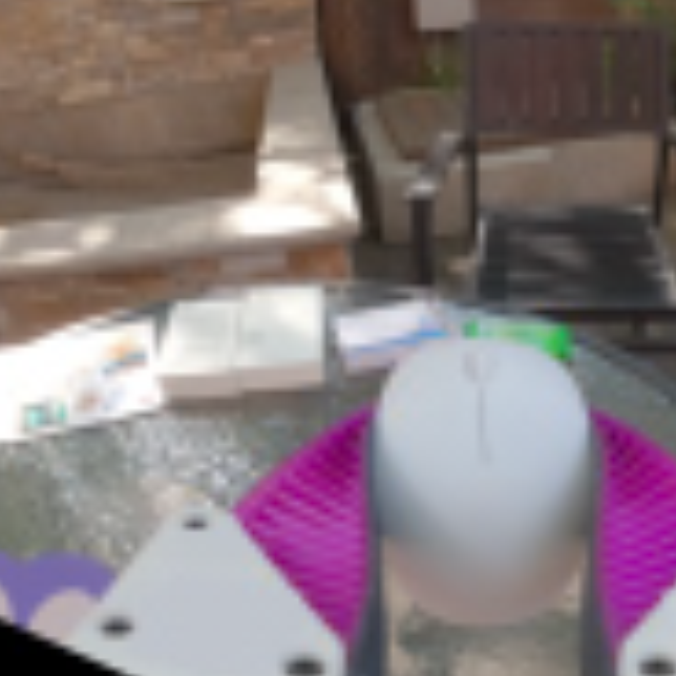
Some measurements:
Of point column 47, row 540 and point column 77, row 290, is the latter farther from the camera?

Yes.

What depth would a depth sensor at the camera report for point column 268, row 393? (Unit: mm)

575 mm.

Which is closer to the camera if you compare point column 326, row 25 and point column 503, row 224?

Point column 503, row 224.

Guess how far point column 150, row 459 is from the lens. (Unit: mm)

520 mm.

